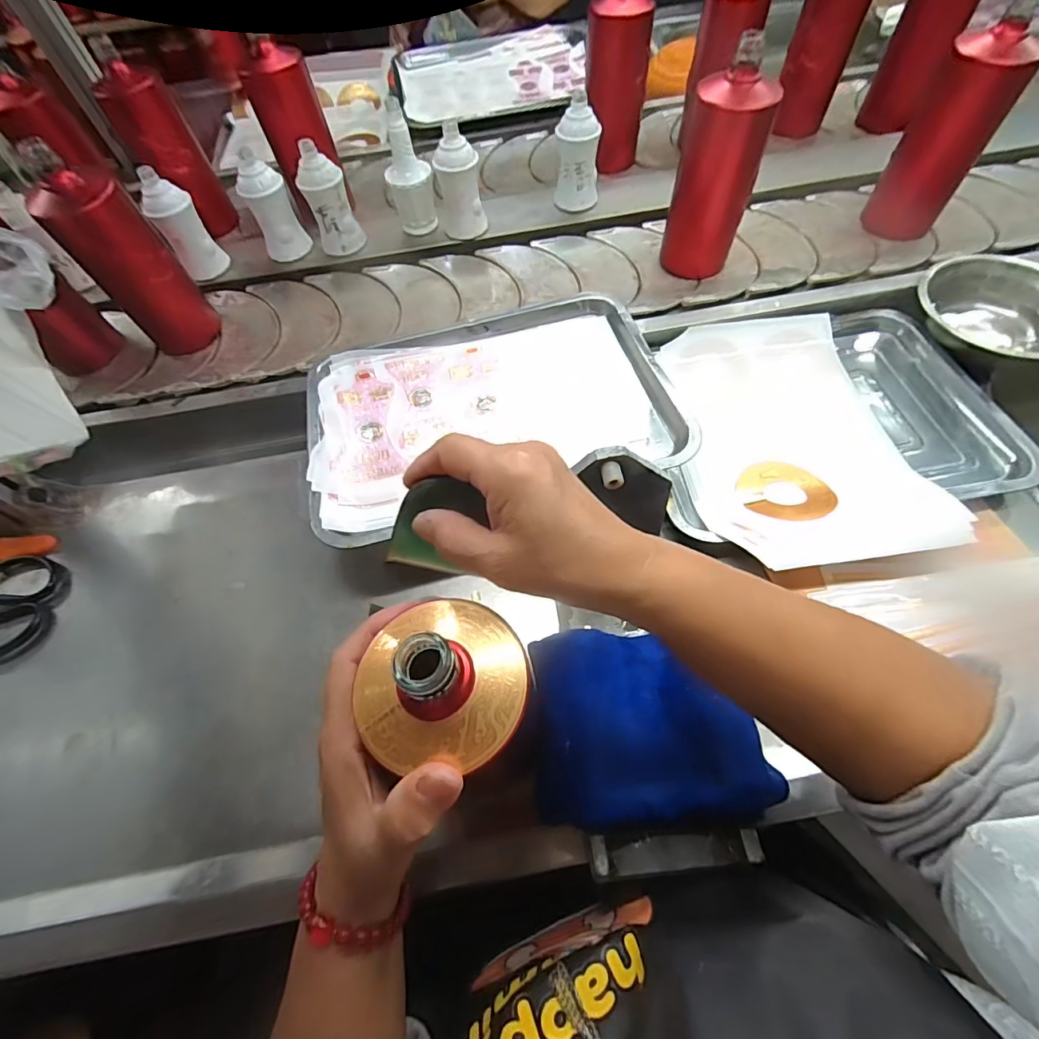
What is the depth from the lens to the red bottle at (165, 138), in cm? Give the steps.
Edges: (100, 38), (216, 240)
Physical span across the line of sight ~ 31.9 cm
Apparent span = sqrt((216 - 100)**2 + (240 - 38)**2) = 233 px
Focal length ~ 490 px
Depth = focal length * physical span / apparent span = 490 * 31.9 / 233 = 67.1 cm
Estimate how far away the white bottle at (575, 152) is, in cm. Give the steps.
Edges: (579, 90), (576, 213)
Physical span across the line of sight ~ 16.3 cm
Apparent span = sqrt((579 - 576)**2 + (213 - 90)**2) = 123 px
Depth = focal length * physical span / apparent span = 490 * 16.3 / 123 = 64.9 cm
